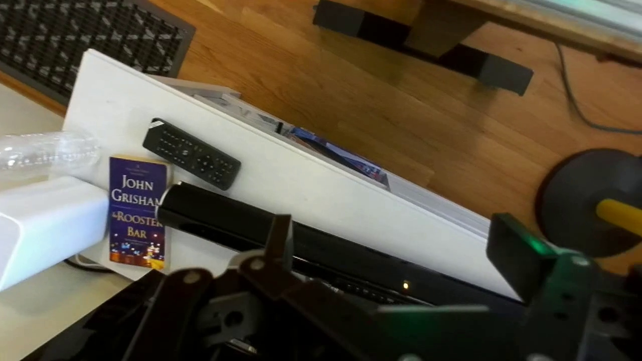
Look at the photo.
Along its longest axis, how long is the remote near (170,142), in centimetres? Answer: 16.5cm
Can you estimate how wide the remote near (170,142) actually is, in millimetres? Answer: 56mm
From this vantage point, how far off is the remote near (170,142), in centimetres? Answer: 61.3cm
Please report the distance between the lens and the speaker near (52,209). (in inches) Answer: 21.7in
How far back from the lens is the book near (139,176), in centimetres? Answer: 63.2cm
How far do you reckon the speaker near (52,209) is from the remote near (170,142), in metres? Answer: 0.196m
